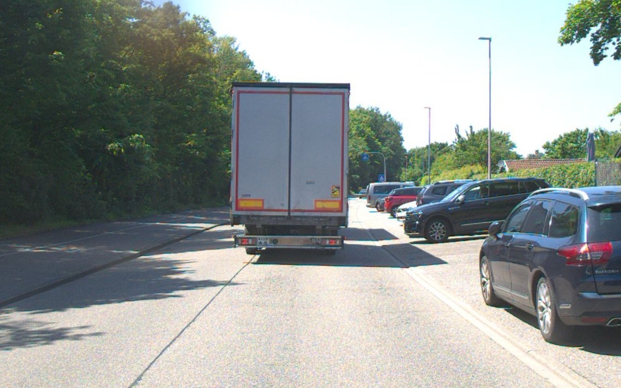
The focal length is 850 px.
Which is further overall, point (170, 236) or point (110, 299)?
point (170, 236)

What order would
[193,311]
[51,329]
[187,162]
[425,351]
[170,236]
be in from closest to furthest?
[425,351] < [51,329] < [193,311] < [170,236] < [187,162]

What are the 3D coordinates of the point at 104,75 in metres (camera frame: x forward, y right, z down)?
(39.81, -9.64, -5.31)

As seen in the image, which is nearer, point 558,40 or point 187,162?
point 558,40

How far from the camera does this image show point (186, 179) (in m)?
60.1

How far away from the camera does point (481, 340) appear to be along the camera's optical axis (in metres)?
8.89

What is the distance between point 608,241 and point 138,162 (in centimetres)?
3320

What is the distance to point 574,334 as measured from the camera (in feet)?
27.7

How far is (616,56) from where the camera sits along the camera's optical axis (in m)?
19.6

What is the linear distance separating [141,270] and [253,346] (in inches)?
385

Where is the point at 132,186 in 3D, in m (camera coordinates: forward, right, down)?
(44.26, -9.27, -0.39)

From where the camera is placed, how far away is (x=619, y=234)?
791 centimetres

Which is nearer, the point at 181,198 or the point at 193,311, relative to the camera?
the point at 193,311

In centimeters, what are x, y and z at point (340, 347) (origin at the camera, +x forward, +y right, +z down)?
(834, 29, 144)

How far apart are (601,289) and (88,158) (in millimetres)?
32917

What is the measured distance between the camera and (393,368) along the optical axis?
7326mm

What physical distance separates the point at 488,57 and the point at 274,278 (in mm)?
29075

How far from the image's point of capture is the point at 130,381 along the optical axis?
6850 millimetres

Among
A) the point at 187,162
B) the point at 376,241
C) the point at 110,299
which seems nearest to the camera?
the point at 110,299

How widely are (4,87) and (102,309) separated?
49.0 ft

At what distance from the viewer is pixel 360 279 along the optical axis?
1496cm

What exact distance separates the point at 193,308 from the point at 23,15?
17.1m

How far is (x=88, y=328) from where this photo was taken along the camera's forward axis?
386 inches
